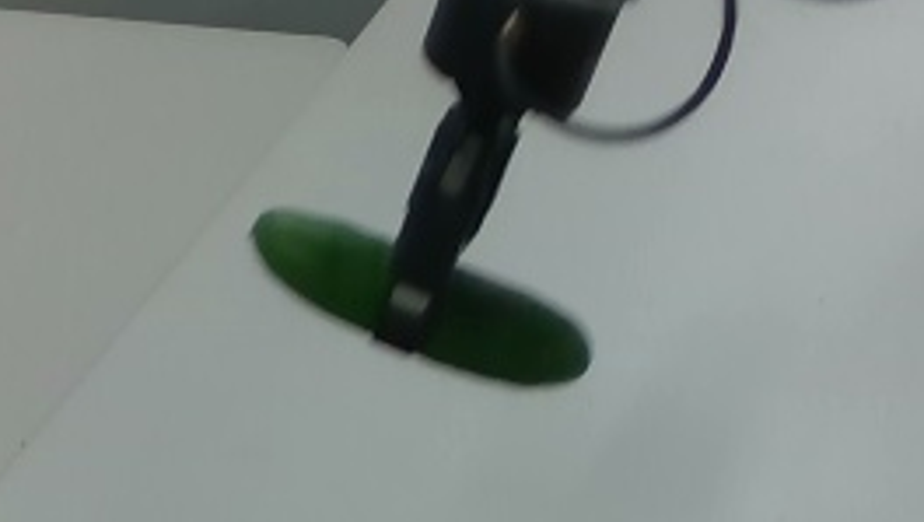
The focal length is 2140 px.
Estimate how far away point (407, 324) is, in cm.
96.5
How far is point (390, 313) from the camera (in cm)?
96.4
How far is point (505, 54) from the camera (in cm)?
89.2
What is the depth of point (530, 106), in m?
0.905
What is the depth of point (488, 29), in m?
0.891
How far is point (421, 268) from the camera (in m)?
0.932
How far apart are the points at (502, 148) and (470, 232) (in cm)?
3.9
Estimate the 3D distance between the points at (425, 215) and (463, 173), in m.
0.024
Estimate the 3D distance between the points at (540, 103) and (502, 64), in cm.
2.5
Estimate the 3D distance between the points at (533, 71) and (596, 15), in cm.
3.7
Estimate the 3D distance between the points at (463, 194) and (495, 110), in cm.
4.1
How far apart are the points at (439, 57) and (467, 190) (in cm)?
6.2
